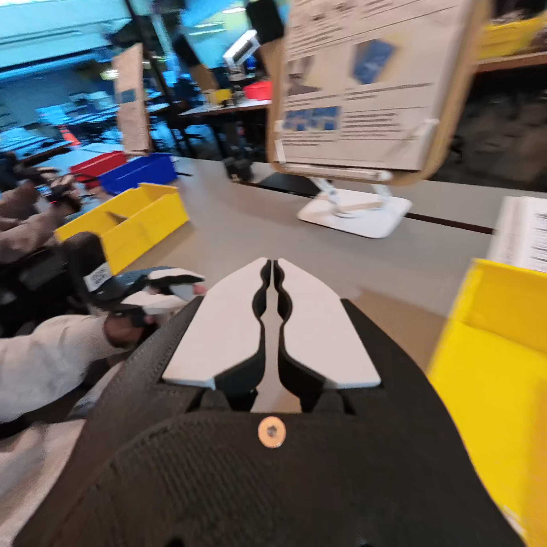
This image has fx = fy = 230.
Find the depth of the blue bin @ (139, 174). Report lengths in cm.
Answer:
about 96.9 cm
Depth estimate for the red bin @ (97, 165), please. Report lengths in cm.
Answer:
about 127.3 cm
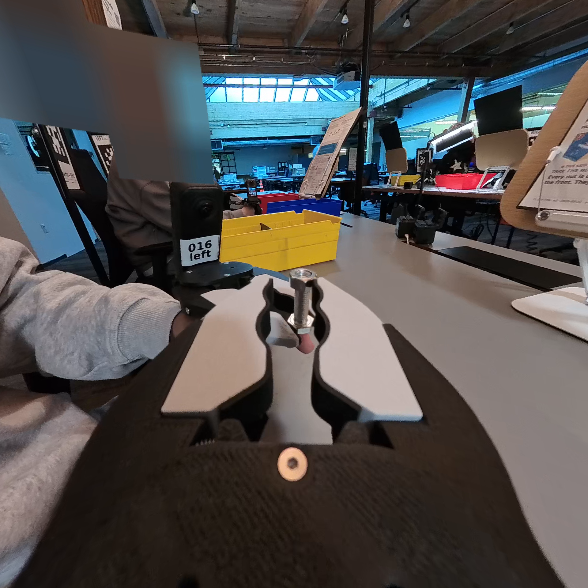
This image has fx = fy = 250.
Find the depth of the bolt @ (302, 299). Report lengths in cm.
Answer:
about 15.5 cm
Depth estimate for point (1, 167), please. Report lengths in cm.
Answer:
about 281.8 cm
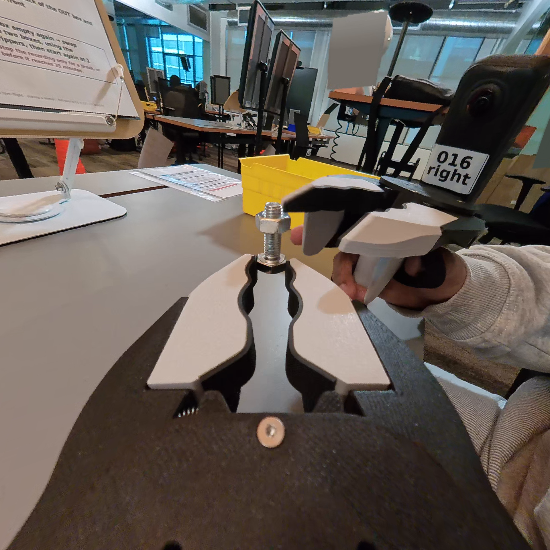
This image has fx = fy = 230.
Find the depth of the grey table @ (89, 282). Report lengths in cm.
Answer:
about 25.3 cm
Depth estimate for the laminated sheet @ (190, 181), please. Report lengths in cm.
Answer:
about 62.2 cm
